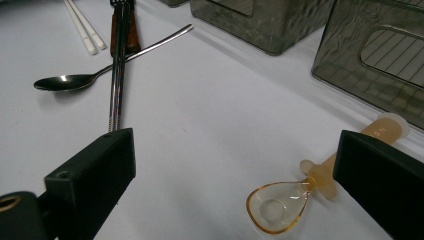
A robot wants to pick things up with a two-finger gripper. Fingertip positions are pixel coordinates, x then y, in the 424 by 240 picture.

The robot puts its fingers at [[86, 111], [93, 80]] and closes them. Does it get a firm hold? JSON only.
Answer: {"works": false, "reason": "slips"}

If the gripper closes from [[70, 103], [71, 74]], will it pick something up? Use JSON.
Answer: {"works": true}

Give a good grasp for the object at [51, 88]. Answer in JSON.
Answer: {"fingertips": [[57, 109], [79, 68]]}

